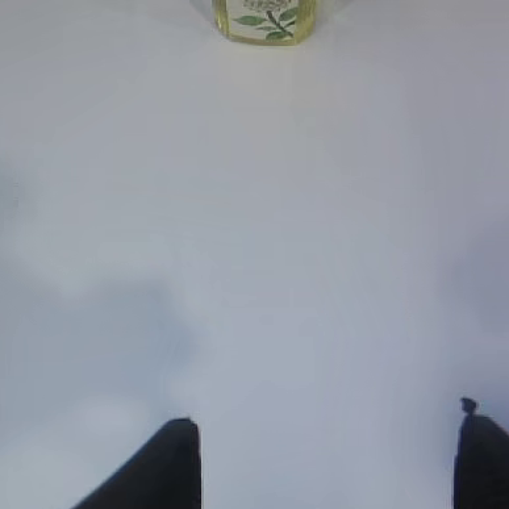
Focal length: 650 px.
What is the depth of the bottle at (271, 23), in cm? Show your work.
True size ≈ 5.6 cm
Endpoints: (217, 23), (313, 23)
Apparent size = 313 - 217 = 96 px
Distance = focal length · true size / apparent size = 650 · 5.6 / 96 = 37.9 cm
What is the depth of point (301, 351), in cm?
36.4
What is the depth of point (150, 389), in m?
0.353
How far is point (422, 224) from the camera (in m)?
0.383
